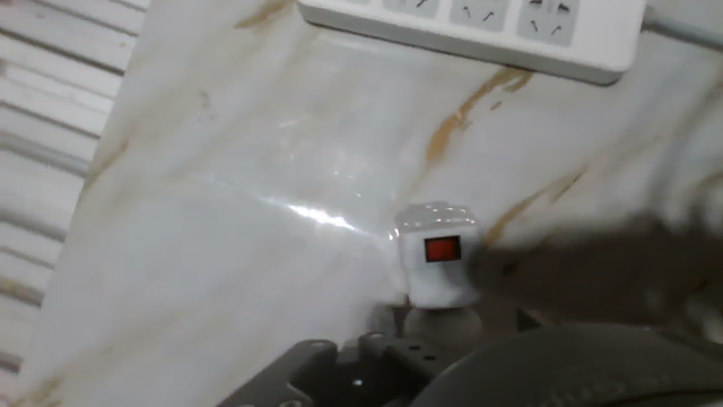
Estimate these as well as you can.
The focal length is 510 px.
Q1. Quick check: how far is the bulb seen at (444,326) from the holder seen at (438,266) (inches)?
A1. Roughly 1.6 in in a straight line.

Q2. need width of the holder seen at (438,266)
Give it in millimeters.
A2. I'd put it at 38 mm.

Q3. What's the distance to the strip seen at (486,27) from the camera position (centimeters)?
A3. It's 31.4 cm away.

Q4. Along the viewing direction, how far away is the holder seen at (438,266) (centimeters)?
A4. About 26.5 cm from the camera.

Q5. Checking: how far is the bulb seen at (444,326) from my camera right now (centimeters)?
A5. I'd say 28.5 cm.

